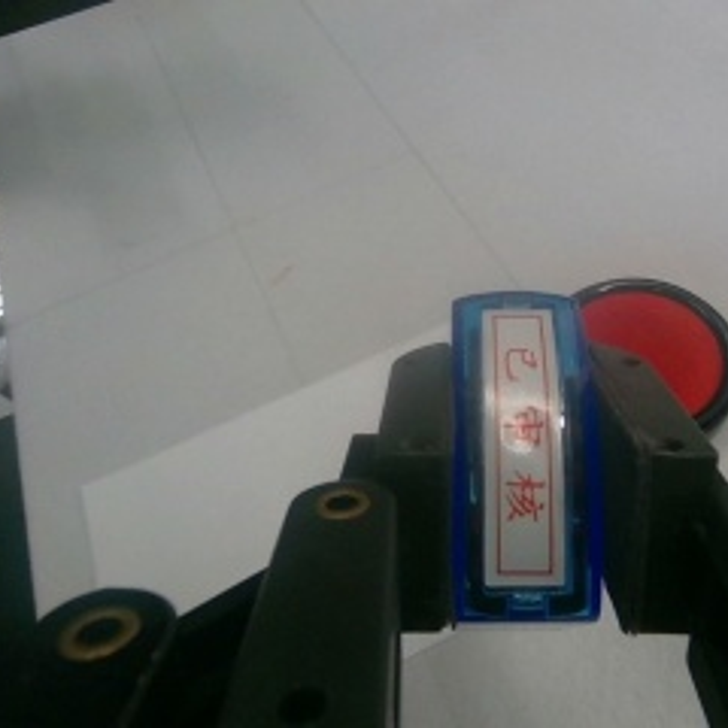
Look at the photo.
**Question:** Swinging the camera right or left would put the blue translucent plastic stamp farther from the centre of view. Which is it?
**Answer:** left

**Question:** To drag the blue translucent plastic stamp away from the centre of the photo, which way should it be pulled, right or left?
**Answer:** right

